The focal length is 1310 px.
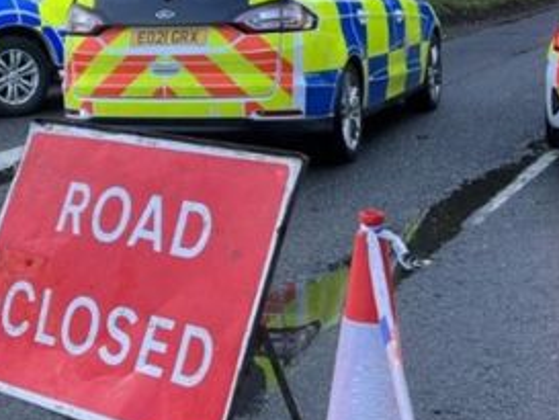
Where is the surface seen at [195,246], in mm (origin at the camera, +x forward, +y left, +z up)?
(3686, 236, -102)

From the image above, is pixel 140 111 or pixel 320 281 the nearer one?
pixel 320 281

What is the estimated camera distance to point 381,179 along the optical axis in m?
9.06

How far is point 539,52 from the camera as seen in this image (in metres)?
18.8

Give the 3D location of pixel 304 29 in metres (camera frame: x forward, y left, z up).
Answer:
(8.71, -0.16, 1.20)

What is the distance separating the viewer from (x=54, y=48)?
12.8m

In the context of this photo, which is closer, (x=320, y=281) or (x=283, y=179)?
(x=283, y=179)

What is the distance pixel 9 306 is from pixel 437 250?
350 centimetres

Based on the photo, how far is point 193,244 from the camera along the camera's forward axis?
3.69m

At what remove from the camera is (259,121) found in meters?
8.78

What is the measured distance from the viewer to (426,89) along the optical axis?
40.2 ft

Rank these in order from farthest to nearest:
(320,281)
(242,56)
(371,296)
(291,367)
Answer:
(242,56) → (320,281) → (291,367) → (371,296)

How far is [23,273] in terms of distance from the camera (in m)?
4.04

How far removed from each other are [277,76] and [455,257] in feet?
7.30

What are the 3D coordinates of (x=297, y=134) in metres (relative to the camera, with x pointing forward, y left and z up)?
(9.16, -0.13, 0.53)

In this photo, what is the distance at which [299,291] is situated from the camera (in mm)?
6317

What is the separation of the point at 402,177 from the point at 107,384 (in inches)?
218

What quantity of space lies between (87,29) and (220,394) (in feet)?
18.5

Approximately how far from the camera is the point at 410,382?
5110 millimetres

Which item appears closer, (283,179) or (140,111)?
(283,179)

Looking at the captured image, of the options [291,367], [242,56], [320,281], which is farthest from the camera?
[242,56]

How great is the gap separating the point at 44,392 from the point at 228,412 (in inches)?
27.9

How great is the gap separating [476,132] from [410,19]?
1.15 m
